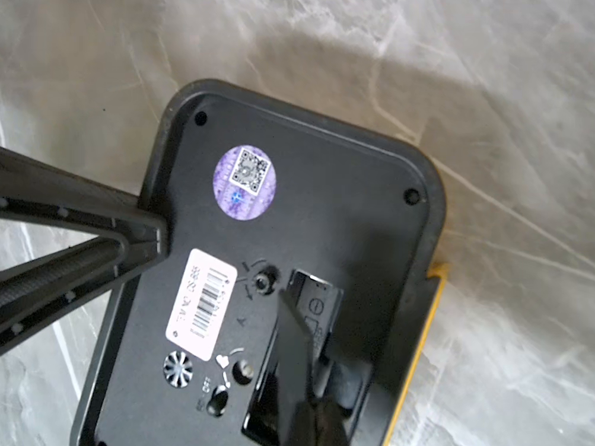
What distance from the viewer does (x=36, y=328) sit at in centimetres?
12.6

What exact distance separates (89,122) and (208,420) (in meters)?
0.144

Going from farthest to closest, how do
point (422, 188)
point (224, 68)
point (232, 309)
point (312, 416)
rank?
1. point (224, 68)
2. point (232, 309)
3. point (422, 188)
4. point (312, 416)

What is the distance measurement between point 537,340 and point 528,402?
0.021 m

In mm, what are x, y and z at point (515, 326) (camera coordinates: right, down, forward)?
(78, 34, 142)

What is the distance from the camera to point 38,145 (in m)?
0.211

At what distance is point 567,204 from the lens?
135 millimetres

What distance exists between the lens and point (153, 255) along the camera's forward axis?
141 mm

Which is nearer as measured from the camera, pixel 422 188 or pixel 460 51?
pixel 422 188

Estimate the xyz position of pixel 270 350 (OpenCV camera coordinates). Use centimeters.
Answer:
(-0.8, 3.8, 13.4)

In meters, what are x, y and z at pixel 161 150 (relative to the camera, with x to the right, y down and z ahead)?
(-0.047, -0.024, 0.140)

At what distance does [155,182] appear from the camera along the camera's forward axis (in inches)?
5.58

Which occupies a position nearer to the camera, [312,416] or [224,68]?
[312,416]

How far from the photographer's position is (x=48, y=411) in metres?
0.214

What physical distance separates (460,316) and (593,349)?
0.043 m

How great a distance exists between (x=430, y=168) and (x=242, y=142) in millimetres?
61

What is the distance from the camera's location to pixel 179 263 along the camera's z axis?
0.469 feet

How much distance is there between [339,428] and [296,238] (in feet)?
0.186

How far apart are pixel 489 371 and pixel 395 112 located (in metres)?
0.095

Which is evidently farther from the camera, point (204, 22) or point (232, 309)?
point (204, 22)

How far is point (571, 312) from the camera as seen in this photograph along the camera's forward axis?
0.447 feet

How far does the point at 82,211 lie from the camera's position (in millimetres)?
124

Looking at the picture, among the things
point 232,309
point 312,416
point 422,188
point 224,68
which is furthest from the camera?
point 224,68
